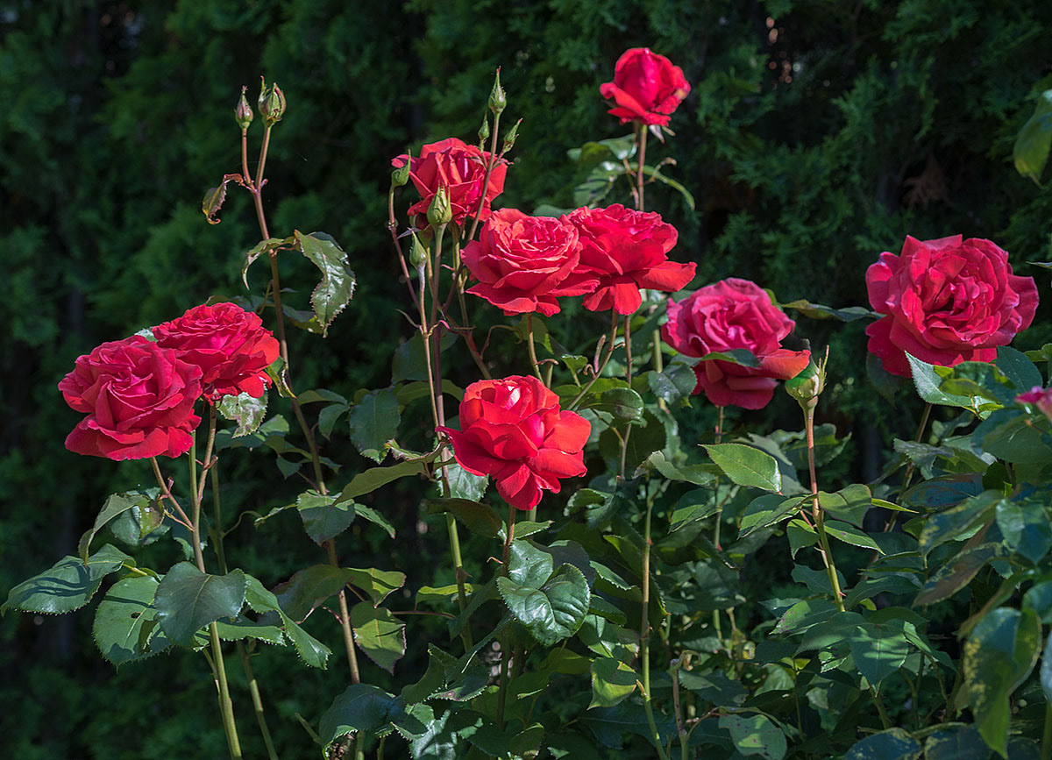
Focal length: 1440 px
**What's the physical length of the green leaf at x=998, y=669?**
That's around 7.5 centimetres.

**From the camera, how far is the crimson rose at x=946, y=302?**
It's about 105.3 centimetres away.

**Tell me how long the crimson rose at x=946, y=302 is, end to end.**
Looks like 12.9 centimetres.

